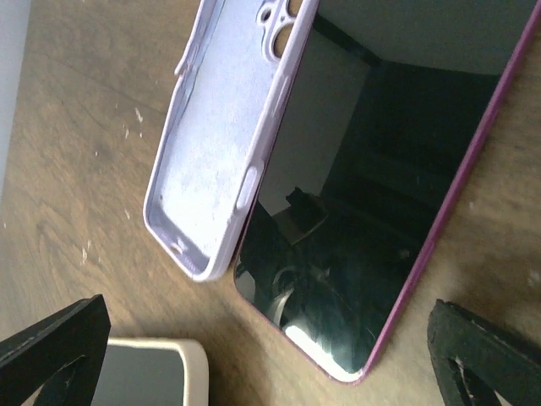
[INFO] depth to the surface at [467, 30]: 9 cm
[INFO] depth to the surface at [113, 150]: 26 cm
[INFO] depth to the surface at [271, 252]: 14 cm
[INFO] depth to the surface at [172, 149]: 19 cm
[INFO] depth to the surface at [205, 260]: 17 cm
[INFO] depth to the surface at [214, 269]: 15 cm
